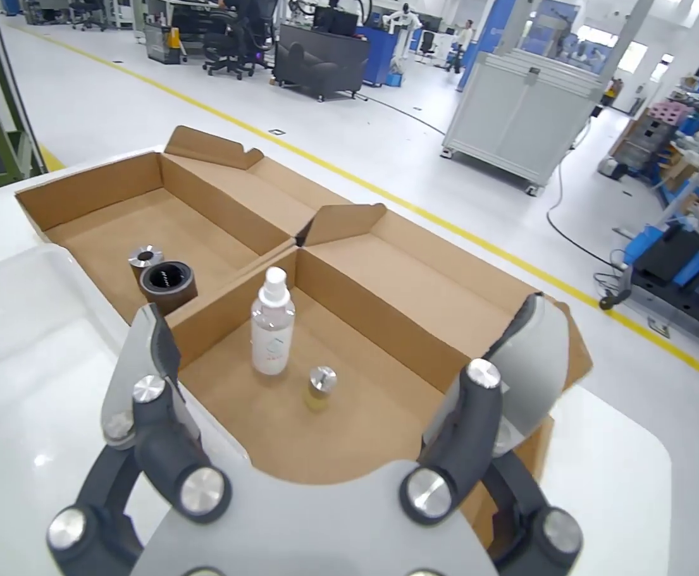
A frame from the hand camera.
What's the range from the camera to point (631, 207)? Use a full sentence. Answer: Looking through the camera, point (631, 207) is about 2.64 meters away.
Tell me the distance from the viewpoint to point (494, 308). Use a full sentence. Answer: Along the camera's viewing axis, point (494, 308) is 0.47 meters out.
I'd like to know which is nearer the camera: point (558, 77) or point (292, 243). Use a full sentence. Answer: Of the two, point (558, 77) and point (292, 243), the one nearest the camera is point (292, 243).
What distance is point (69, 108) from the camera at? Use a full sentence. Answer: Point (69, 108) has a depth from the camera of 2.01 meters.
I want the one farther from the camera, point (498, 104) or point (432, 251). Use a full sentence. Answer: Given point (498, 104) and point (432, 251), the farther one from the lens is point (498, 104).
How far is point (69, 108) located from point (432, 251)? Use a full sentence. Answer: The direct distance between point (69, 108) and point (432, 251) works out to 3.02 meters.
